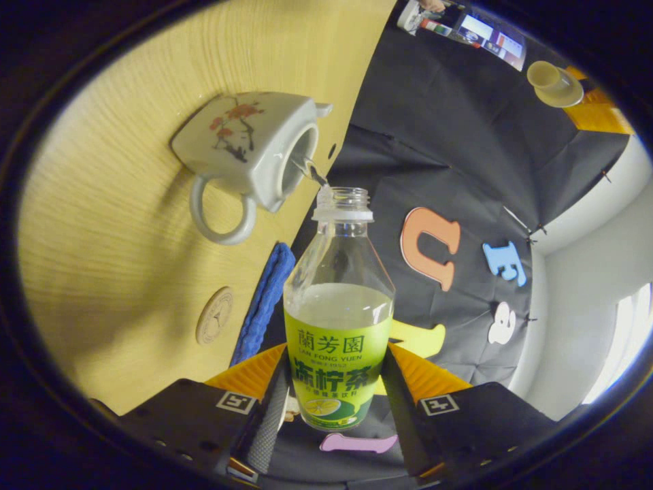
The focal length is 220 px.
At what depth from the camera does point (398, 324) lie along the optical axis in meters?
0.67

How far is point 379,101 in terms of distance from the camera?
0.70 m

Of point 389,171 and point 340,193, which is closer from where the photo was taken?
point 340,193

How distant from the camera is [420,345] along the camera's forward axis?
0.65 meters

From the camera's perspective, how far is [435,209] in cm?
84.7

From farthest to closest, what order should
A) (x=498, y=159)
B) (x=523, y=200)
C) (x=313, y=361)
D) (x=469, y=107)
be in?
(x=523, y=200)
(x=498, y=159)
(x=469, y=107)
(x=313, y=361)

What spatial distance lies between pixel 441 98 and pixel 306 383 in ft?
3.51

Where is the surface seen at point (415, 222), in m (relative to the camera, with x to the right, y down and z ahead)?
(0.351, -0.104, 0.805)

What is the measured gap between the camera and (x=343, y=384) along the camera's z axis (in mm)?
99

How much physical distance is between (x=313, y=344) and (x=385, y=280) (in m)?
0.06

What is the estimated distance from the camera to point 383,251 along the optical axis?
74.0cm

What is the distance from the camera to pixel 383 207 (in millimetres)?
794

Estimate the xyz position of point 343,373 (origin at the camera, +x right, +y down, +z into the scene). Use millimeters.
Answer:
(8, 78, 97)

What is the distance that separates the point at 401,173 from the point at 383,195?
16.8 centimetres

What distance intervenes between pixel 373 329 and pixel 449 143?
1028 millimetres

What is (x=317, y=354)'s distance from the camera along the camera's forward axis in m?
0.10

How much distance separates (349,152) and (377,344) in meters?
0.91

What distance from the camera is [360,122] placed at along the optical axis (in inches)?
31.20

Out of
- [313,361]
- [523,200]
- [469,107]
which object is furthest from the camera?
[523,200]

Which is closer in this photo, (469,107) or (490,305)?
(469,107)

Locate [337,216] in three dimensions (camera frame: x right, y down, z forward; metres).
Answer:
(0.005, -0.017, 0.112)

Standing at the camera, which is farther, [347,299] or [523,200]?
[523,200]

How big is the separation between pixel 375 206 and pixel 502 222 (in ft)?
2.65
